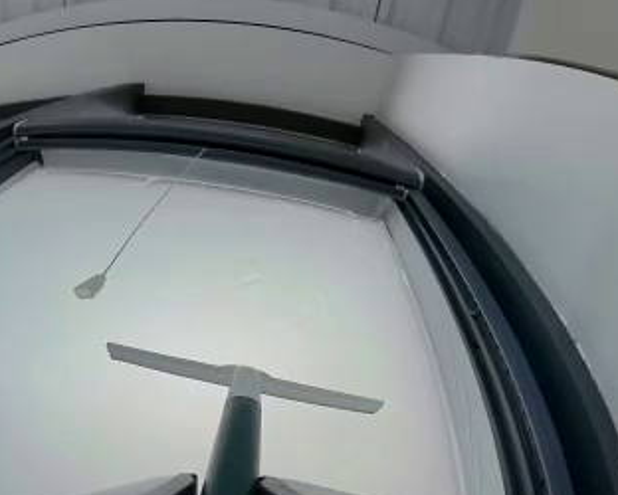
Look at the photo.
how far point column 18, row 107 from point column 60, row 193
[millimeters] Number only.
1170
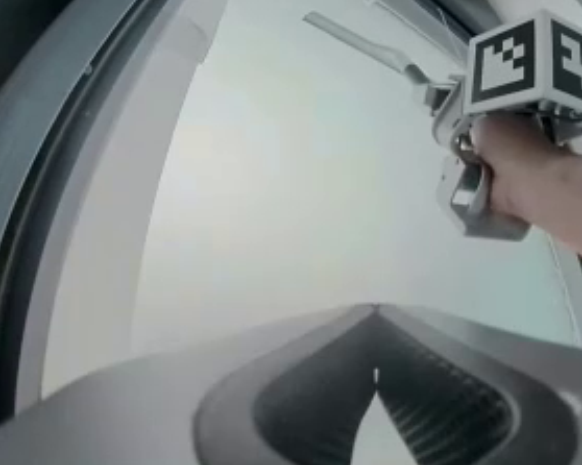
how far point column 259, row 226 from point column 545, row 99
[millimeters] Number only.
213
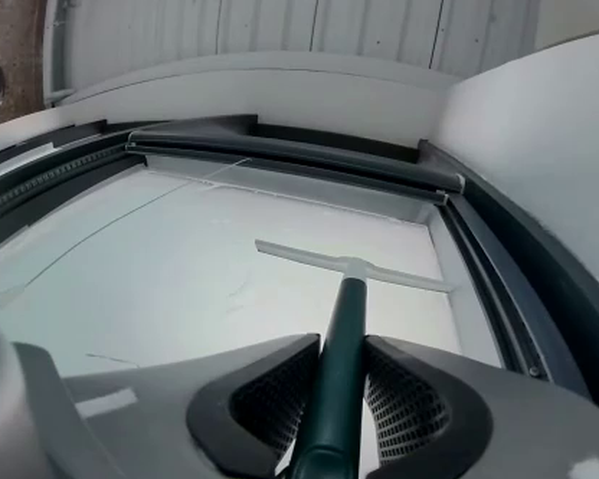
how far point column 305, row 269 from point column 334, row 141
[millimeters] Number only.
914
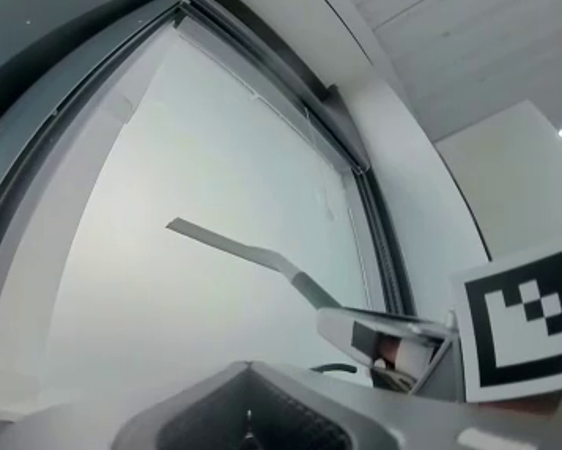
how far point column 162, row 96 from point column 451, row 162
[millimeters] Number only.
880
